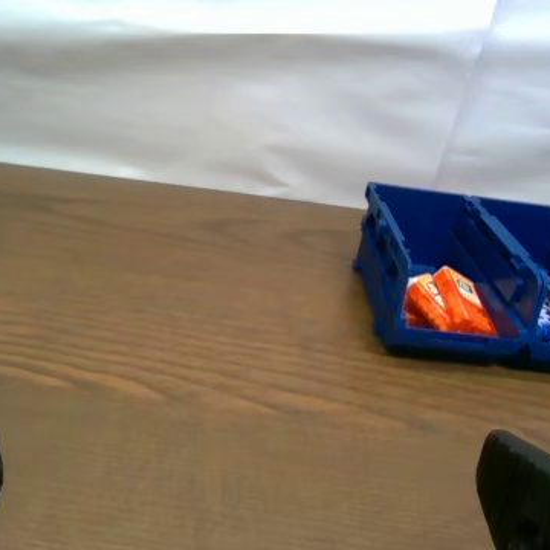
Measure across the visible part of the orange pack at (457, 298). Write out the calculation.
Physical size ≈ 5.5 cm
Opposite edges: (443, 268), (473, 331)
Size in the image = √((473 - 443)² + (331 - 268)²) = 70 px
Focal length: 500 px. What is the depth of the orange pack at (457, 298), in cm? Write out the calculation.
Distance from the camera = focal length · physical size / size in the image = 500 · 5.5 / 70 = 39.3 cm
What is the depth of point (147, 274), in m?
0.445
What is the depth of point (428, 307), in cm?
38.8
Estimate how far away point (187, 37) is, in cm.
52.6
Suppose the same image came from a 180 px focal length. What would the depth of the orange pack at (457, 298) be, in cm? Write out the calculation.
Distance from the camera = focal length · physical size / size in the image = 180 · 5.5 / 70 = 14.1 cm
